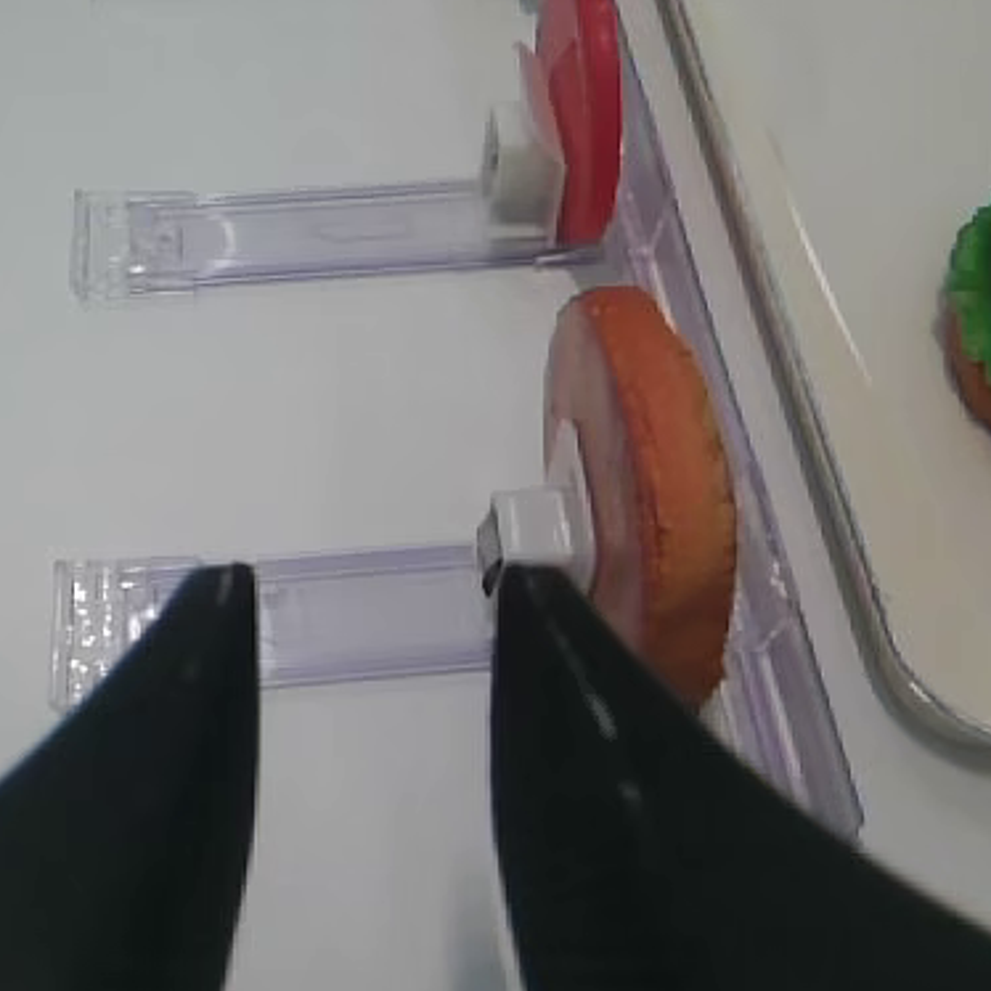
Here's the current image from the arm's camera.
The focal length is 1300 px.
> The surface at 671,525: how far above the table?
Its height is 0.088 m.
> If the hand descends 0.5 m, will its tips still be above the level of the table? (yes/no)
No.
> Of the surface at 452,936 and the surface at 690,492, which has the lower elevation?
It's the surface at 452,936.
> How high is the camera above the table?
It's 0.310 m up.
